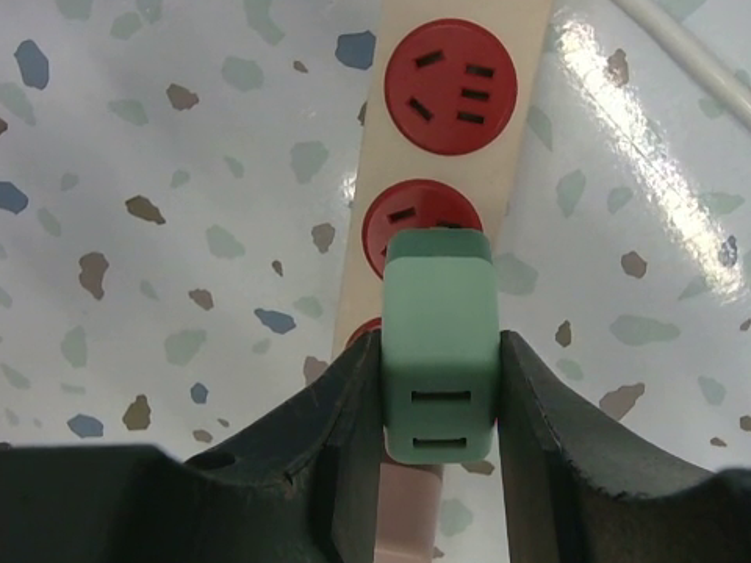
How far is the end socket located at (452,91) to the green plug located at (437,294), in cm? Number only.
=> 6.3
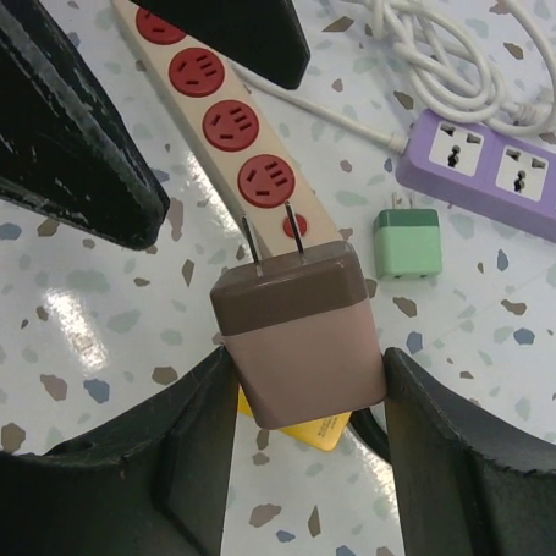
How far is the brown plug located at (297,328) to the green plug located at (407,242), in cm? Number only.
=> 20.7
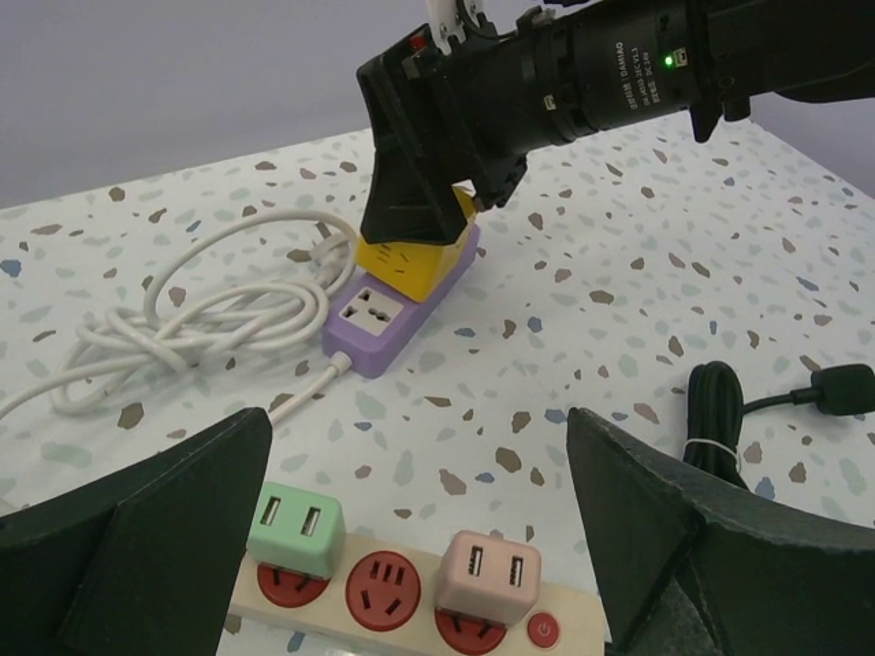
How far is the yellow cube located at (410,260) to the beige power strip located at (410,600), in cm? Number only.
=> 20.1
